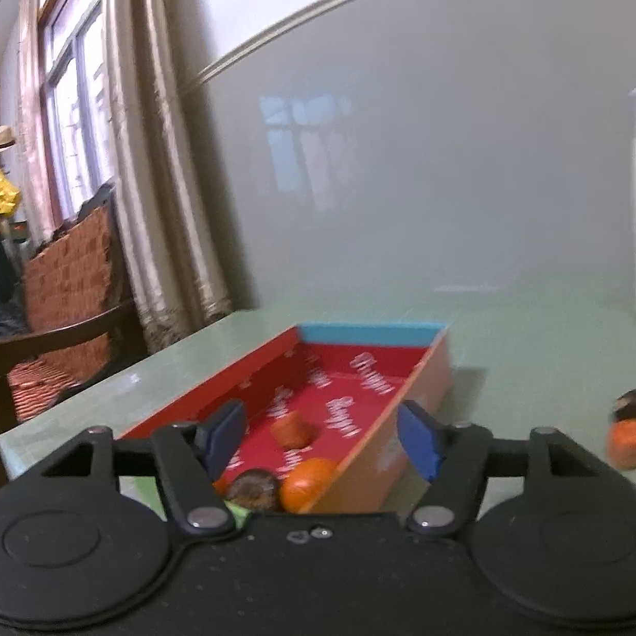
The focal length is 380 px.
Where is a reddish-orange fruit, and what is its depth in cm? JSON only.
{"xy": [292, 427], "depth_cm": 28.9}
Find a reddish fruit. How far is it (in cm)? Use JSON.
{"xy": [630, 442], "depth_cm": 16.4}
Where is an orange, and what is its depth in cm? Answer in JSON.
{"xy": [306, 481], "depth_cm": 19.6}
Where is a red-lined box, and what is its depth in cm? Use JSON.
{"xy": [372, 332], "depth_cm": 36.0}
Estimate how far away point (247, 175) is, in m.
0.713
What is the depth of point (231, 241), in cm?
79.9
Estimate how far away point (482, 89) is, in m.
0.418
